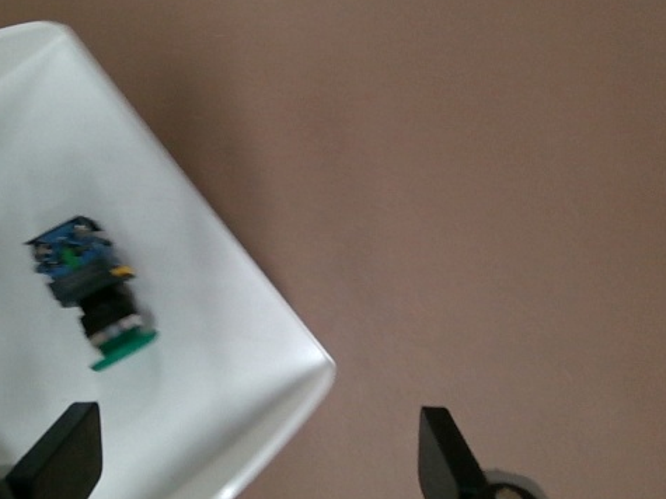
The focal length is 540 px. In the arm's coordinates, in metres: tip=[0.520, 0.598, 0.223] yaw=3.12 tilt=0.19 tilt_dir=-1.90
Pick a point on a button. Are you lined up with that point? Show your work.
Button: pixel (91, 290)
Spot straight below the gripper: (264, 340)
Offset right in the image: about -0.102 m
Offset up in the image: about 0.031 m
Image right, in the arm's axes = (cos(yaw), sin(yaw)) = (cos(3.12), sin(3.12)) = (-1.000, 0.022)
Image up, in the arm's axes = (-sin(yaw), cos(yaw)) = (-0.022, -1.000)
Move = offset right * image right + offset up * image up = -0.102 * (-1.000, 0.022) + 0.031 * (-0.022, -1.000) = (0.101, -0.033) m
Target = tip + move = (0.520, 0.598) + (0.101, -0.033) = (0.621, 0.565) m
Distance to move = sqrt(0.101^2 + (-0.033)^2) = 0.106 m
Lined up (within 0.02 m)? 0.106 >= 0.02, so no
